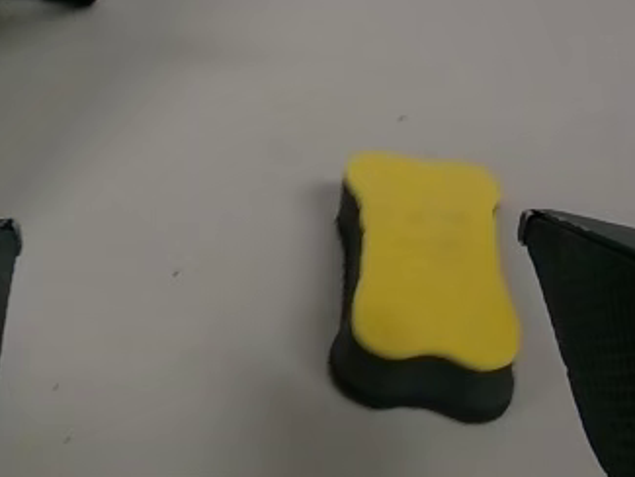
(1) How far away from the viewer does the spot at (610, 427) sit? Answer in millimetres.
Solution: 91 mm
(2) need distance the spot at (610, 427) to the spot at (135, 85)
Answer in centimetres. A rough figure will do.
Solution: 20 cm
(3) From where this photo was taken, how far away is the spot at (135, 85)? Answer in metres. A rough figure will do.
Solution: 0.25 m
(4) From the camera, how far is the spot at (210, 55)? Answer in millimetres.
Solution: 269 mm
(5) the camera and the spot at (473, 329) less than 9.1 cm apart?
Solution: no
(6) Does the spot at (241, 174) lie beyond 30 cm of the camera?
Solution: no
